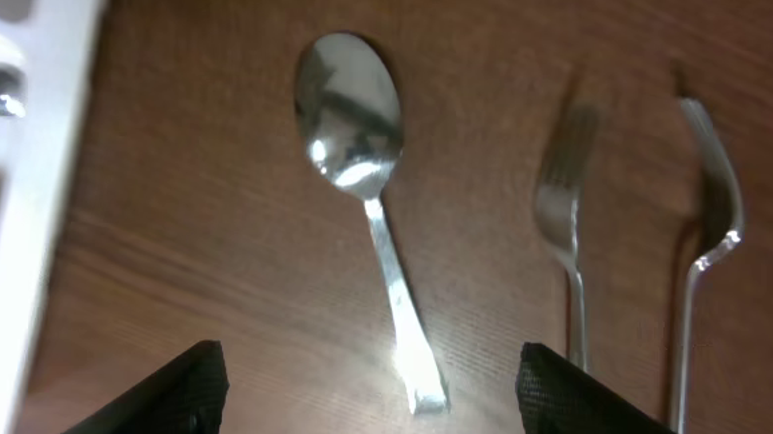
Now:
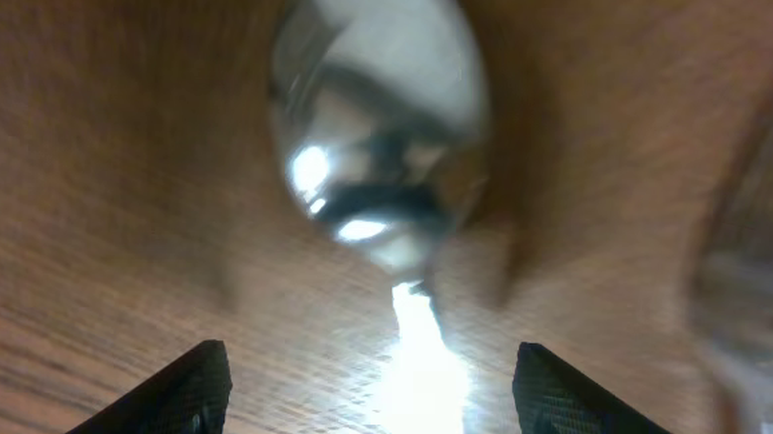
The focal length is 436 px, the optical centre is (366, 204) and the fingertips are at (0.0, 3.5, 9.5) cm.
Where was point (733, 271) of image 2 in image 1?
[551, 197]
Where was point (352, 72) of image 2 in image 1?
[337, 97]
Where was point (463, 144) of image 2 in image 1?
[394, 135]
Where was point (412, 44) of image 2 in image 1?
[365, 83]
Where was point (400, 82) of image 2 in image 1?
[361, 102]
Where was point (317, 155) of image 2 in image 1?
[322, 143]
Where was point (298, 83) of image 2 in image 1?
[311, 105]
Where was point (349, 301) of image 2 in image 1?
[344, 224]
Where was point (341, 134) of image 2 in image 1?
[333, 131]
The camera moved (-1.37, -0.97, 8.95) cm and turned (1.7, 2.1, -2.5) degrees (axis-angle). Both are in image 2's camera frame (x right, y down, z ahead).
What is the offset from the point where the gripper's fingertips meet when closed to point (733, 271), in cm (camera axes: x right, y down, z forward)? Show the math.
Match in image 1: (551, 197)
Lens distortion: small
Corrected for the turn = (551, 197) rotated by (-1.7, -2.1, 2.5) degrees = (532, 218)
Shift in x = 532 - 733 = -201 px
Pixels from centre = 532 - 366 = 166 px
Depth = (focal length × move right - pixels from centre × move ahead) / shift = (436 × (-1.37) - 166 × 8.95) / (-201) = (-597.32 - 1485.7) / (-201) = -2083.02 / (-201) = 10.4 cm
Right of the camera = (x - centre x) × depth / focal length = (733 - 366) × 10.4 / 436 = 8.8 cm
Down from the camera = (y - centre y) × depth / focal length = (271 - 204) × 10.4 / 436 = 1.6 cm
Offset = (right, down, depth) - fingertips = (8.8, 1.6, 10.4) - (0.0, 3.5, 9.5) = (8.8, -1.9, 0.9) cm
Between the fingers? no
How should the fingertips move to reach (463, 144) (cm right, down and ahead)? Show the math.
Match in image 1: (394, 135)
Lens distortion: small
Corrected for the turn = (394, 135) rotated by (-1.7, -2.1, 2.5) degrees = (381, 149)
Shift in x = 381 - 463 = -82 px
Pixels from centre = 381 - 366 = 15 px
Depth = (focal length × move right - pixels from centre × move ahead) / shift = (436 × (-1.37) - 15 × 8.95) / (-82) = (-597.32 - 134.25) / (-82) = -731.57 / (-82) = 8.9 cm
Right of the camera = (x - centre x) × depth / focal length = (463 - 366) × 8.9 / 436 = 2.0 cm
Down from the camera = (y - centre y) × depth / focal length = (144 - 204) × 8.9 / 436 = -1.2 cm
Offset = (right, down, depth) - fingertips = (2.0, -1.2, 8.9) - (0.0, 3.5, 9.5) = (2.0, -4.7, -0.6) cm
Between the fingers? no
